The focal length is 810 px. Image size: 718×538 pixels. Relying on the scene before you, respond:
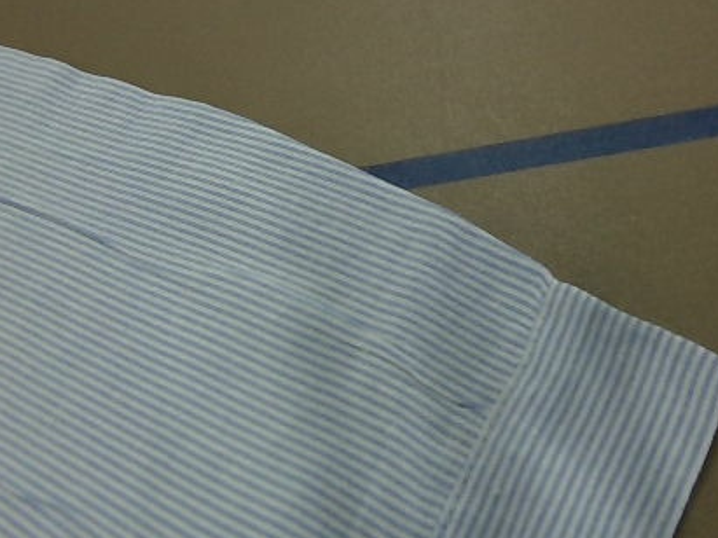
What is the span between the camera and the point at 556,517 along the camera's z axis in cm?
17.1

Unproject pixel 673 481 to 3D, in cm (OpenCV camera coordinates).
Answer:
(6.7, 4.5, 17.0)

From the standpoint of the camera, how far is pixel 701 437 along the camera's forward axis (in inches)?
6.78

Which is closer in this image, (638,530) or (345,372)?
(638,530)

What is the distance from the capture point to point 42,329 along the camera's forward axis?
0.224 m

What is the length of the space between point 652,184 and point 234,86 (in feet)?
0.425

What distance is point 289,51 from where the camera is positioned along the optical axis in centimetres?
25.5

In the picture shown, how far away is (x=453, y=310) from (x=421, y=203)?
3.3cm

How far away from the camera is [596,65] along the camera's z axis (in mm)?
228

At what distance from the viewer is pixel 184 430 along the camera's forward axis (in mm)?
202

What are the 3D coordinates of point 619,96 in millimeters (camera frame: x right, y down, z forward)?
(73, -48, 221)

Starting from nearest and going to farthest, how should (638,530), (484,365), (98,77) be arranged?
(638,530) → (484,365) → (98,77)

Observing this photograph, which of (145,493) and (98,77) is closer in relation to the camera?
(145,493)

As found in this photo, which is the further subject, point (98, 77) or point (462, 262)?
point (98, 77)

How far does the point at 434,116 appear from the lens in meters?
0.231

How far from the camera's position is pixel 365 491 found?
0.183 metres

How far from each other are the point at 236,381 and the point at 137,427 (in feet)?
0.087

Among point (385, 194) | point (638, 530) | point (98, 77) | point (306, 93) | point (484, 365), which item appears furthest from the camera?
point (98, 77)

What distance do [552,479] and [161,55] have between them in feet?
0.599

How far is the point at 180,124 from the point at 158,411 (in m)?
0.091

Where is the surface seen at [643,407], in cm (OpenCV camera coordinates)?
(6.3, 3.1, 17.7)

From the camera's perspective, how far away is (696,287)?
19.0cm

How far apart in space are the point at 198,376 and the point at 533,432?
8.4 cm
